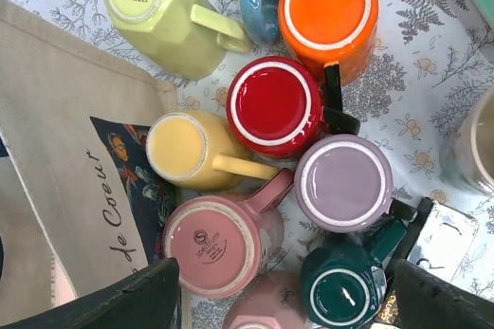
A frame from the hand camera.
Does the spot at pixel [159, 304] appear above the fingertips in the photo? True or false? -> false
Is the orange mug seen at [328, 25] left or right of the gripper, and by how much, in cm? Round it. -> 3 right
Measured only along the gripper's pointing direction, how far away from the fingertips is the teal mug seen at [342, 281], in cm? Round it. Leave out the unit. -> 7
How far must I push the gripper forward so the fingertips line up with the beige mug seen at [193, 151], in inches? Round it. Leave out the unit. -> 6
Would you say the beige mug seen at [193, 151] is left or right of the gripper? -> left
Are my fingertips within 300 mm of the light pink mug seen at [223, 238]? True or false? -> true
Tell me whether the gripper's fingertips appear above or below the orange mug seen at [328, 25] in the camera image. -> below
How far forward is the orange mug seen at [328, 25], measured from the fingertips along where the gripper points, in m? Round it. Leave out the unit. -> 0.23
